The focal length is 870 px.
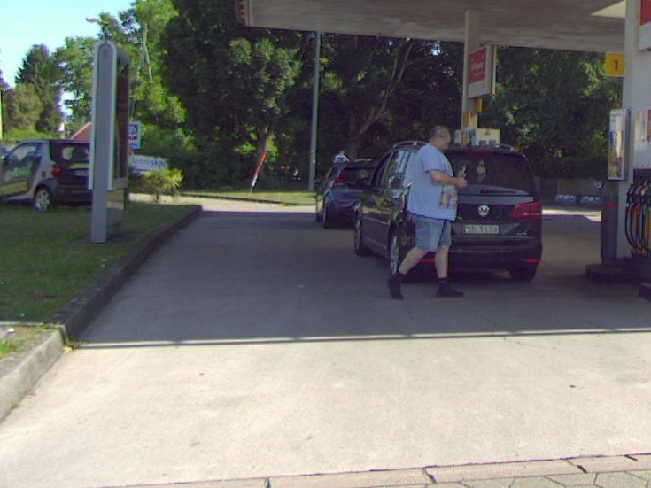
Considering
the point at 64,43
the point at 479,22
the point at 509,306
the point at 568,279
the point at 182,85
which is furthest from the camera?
the point at 64,43

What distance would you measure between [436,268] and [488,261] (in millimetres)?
912

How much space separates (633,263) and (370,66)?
2900cm

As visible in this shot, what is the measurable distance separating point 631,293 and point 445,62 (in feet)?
118

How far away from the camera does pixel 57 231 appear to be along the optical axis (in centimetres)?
1319

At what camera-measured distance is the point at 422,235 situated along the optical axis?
905 centimetres

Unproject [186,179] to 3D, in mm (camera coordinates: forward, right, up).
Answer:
(40421, -6101, 2853)

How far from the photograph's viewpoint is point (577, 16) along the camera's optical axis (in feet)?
65.5

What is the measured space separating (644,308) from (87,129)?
7.97m

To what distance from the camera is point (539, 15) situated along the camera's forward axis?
66.2 ft

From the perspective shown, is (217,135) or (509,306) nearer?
(509,306)

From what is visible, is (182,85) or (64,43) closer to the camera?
(182,85)

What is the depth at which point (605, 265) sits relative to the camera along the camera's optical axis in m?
10.3

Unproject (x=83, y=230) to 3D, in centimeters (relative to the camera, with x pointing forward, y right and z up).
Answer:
(1285, -329, 21)

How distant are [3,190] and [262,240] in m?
8.31

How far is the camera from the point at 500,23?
21.6 meters

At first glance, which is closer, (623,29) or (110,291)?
(110,291)

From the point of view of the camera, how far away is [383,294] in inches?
352

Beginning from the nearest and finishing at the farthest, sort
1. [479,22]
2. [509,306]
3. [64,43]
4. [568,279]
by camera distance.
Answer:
[509,306]
[568,279]
[479,22]
[64,43]

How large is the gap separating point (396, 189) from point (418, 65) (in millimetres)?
30648

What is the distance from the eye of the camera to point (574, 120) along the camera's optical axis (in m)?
35.3

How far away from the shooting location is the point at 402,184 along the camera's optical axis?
9.01m

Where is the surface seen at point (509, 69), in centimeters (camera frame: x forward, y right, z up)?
(3866, 838, 763)
